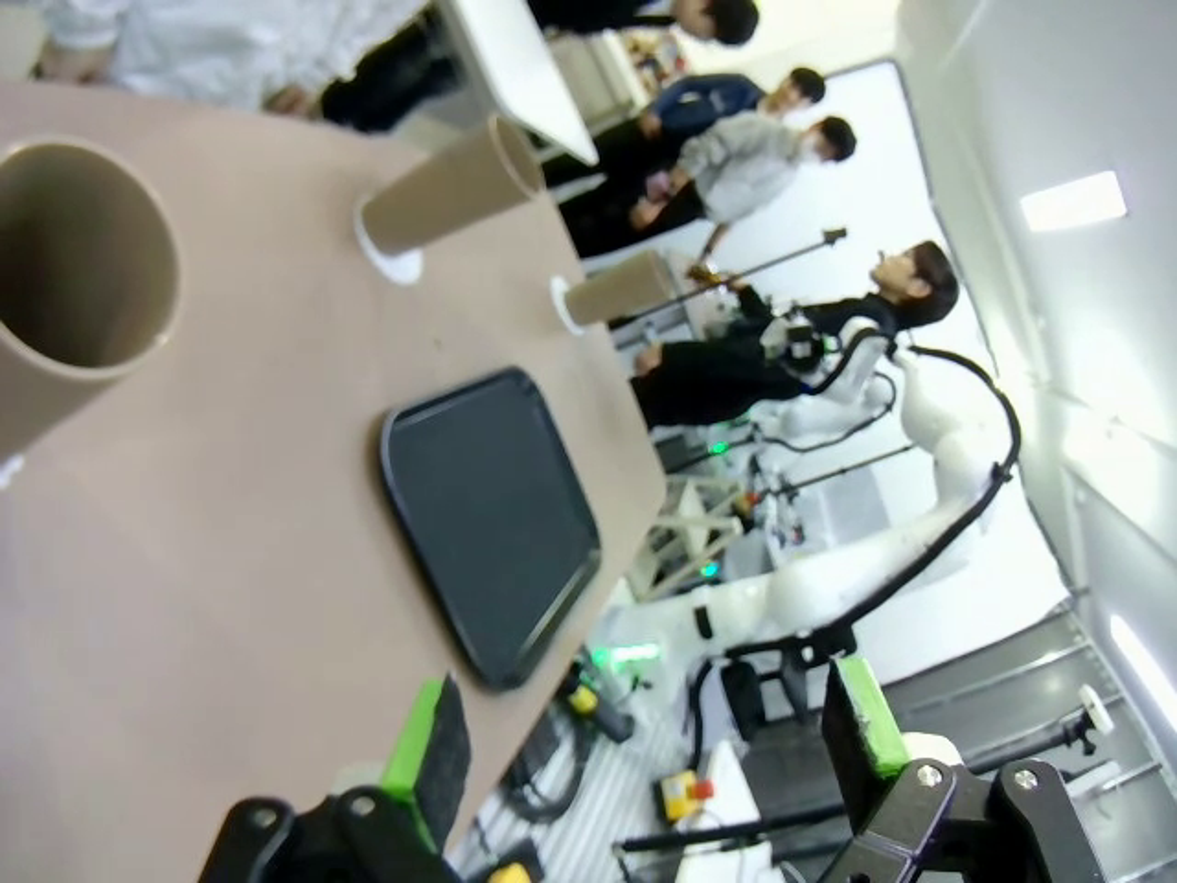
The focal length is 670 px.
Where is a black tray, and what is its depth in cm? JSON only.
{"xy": [480, 479], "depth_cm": 64.5}
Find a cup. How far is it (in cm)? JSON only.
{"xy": [488, 173], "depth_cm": 53.3}
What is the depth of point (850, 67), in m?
2.777
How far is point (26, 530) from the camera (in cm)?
23.9
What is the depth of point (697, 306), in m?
2.433
